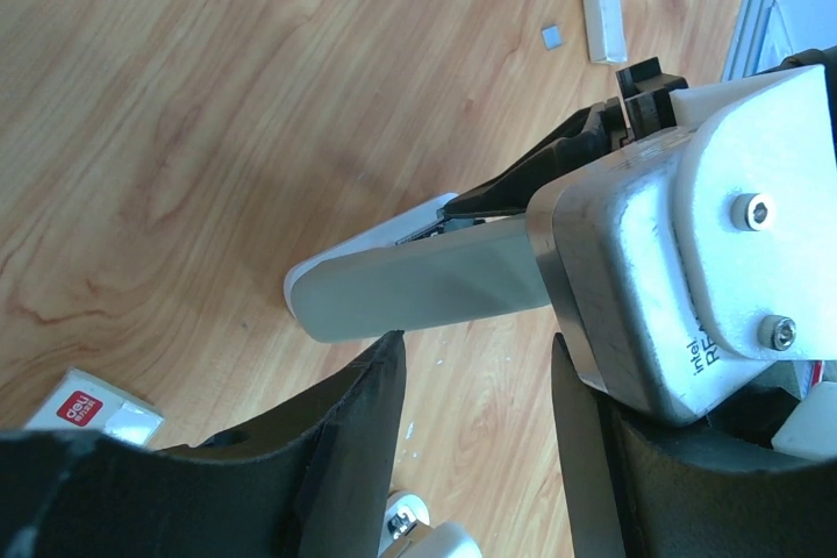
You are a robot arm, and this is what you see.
I need to line up with the small white box @ (87, 403). How far sideways? No need to be exact.
Answer: left 12 cm
